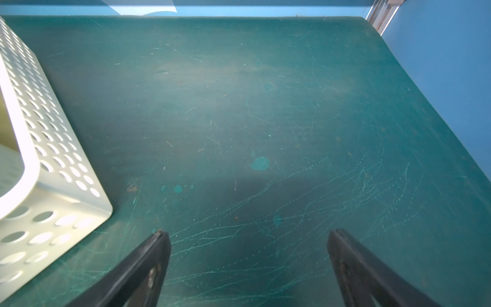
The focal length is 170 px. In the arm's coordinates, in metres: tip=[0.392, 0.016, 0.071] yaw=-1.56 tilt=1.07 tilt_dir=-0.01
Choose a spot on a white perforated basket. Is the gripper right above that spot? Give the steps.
White perforated basket: pixel (67, 214)
Where the gripper would land: (244, 256)
Gap right in the image ≈ -0.129 m
Gap up in the image ≈ 0.020 m
Image right, in the arm's axes = (cos(yaw), sin(yaw)) = (cos(-1.56), sin(-1.56)) = (0.011, -1.000)
Image up, in the arm's axes = (-sin(yaw), cos(yaw)) = (1.000, 0.011)
Move = gap right × image right + gap up × image up = -0.129 × (0.011, -1.000) + 0.020 × (1.000, 0.011) = (0.019, 0.129) m
New position = tip + move = (0.392, 0.016) + (0.019, 0.129) = (0.411, 0.145) m
Length of the move = √(0.019² + 0.129²) = 0.130 m
Lined up (within 0.02 m)? 0.130 ≥ 0.02, so no
